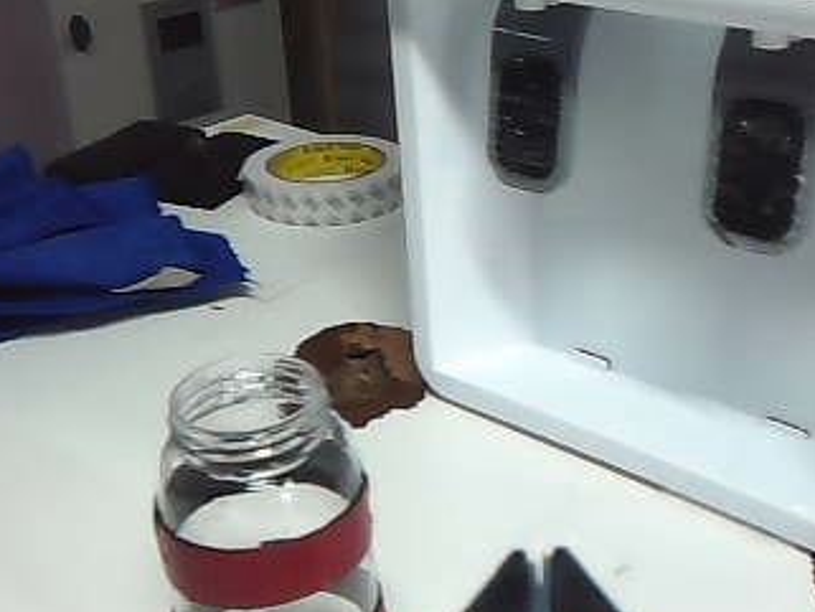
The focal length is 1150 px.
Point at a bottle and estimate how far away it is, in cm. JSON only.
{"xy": [262, 526], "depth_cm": 31.7}
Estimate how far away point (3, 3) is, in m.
1.790
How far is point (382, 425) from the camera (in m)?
0.528
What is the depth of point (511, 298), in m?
0.543
